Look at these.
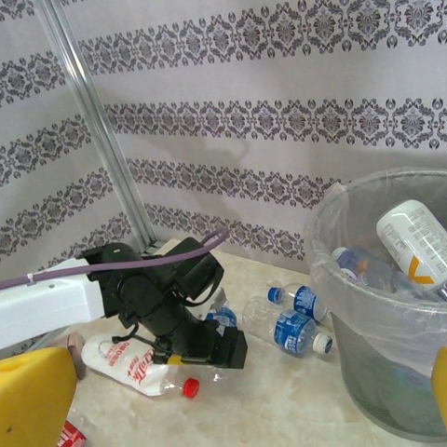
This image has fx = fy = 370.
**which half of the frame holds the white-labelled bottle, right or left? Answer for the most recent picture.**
right

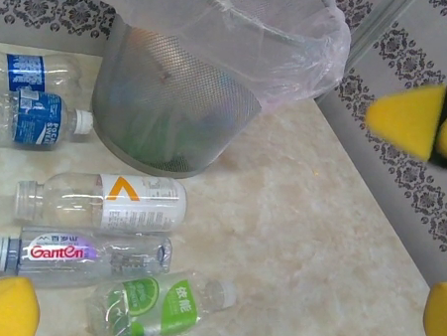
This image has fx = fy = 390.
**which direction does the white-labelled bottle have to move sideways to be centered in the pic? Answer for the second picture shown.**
right

